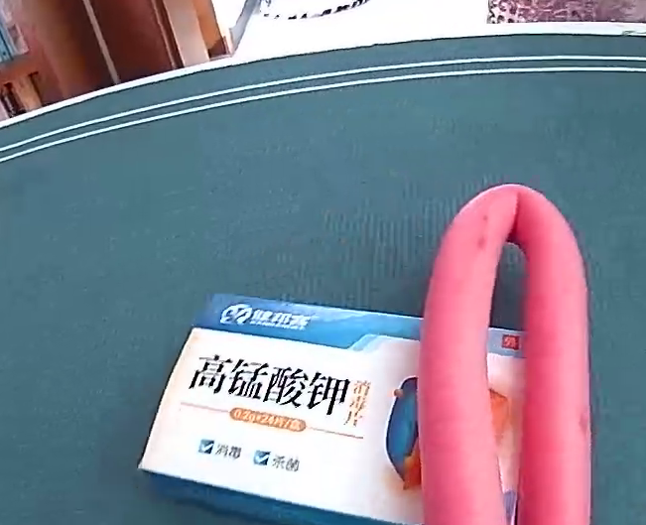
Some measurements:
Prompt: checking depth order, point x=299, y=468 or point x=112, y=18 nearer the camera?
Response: Point x=299, y=468.

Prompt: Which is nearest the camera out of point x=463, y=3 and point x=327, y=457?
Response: Point x=327, y=457.

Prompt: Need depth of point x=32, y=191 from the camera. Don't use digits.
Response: Twenty-seven centimetres.

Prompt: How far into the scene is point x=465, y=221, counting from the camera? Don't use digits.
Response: Fifteen centimetres.

